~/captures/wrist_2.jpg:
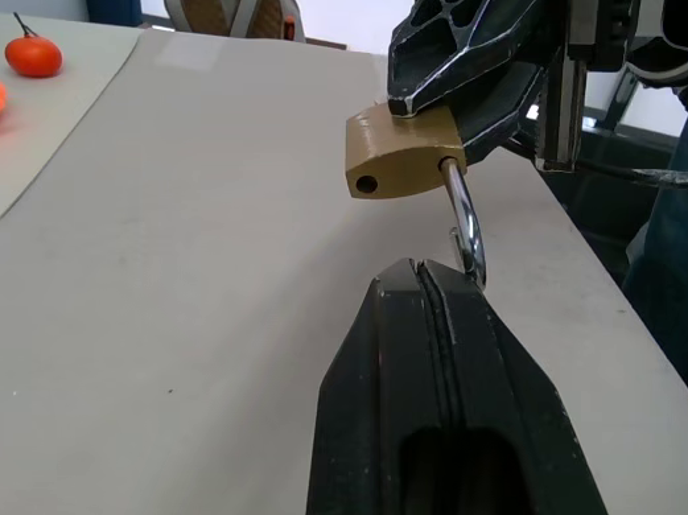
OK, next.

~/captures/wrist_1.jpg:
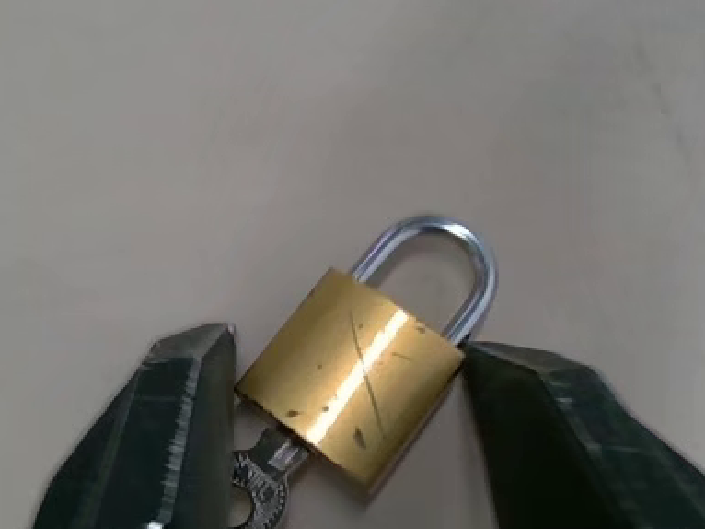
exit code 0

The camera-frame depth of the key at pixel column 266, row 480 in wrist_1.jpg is 10 centimetres.
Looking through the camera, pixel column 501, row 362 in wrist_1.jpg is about 10 centimetres away.
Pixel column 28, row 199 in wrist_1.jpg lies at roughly 11 centimetres from the camera.
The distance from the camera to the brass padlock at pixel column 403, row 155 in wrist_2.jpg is 10 centimetres.
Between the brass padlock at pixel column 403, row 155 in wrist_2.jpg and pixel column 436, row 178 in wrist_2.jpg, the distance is 1 centimetre.
